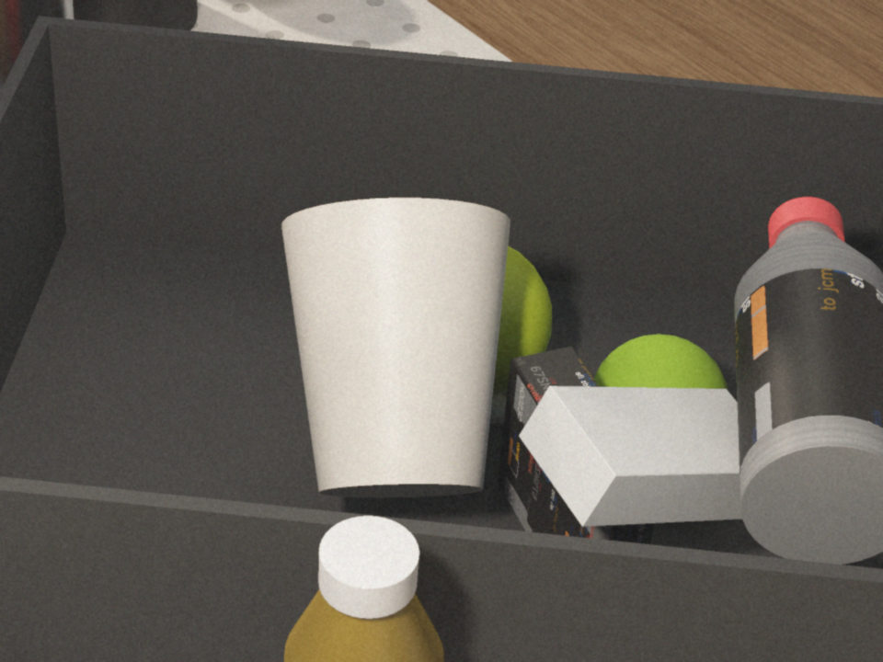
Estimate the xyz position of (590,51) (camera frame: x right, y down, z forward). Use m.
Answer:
(0.228, -0.425, 2.886)

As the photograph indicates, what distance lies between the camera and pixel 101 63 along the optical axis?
86.5 cm

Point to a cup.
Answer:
(397, 341)

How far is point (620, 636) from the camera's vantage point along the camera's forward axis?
2.114ft

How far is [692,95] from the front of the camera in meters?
0.848

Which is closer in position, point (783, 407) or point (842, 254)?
point (783, 407)

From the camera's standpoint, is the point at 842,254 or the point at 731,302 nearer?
the point at 842,254

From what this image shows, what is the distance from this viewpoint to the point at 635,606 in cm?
63.4

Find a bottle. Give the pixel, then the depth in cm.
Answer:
[811,391], 66.0 cm

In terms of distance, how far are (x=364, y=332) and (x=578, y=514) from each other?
10.8 cm

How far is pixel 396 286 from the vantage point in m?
0.707

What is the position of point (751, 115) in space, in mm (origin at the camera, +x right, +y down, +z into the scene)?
(140, -97, 852)

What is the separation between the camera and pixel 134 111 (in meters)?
0.880

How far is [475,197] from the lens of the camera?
2.932 feet

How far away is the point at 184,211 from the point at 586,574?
1.191ft

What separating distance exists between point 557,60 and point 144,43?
204.8 cm

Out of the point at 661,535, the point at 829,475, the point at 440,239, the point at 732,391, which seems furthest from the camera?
the point at 732,391

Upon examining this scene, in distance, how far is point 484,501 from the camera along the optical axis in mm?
801

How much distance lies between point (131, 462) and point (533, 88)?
0.244 metres
